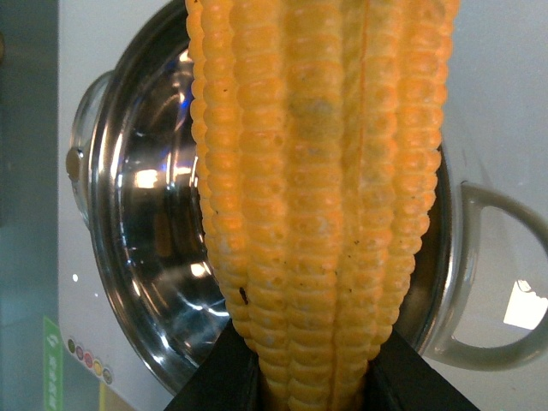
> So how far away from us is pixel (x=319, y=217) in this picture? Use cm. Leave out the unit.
5.9
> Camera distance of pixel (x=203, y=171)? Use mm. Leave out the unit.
66
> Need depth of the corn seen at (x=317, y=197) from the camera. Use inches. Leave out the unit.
2.3
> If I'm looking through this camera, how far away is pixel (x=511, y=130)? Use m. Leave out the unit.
0.218
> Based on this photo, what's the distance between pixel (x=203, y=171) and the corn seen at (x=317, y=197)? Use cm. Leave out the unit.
2.3
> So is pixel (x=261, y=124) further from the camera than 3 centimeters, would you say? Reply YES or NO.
YES.
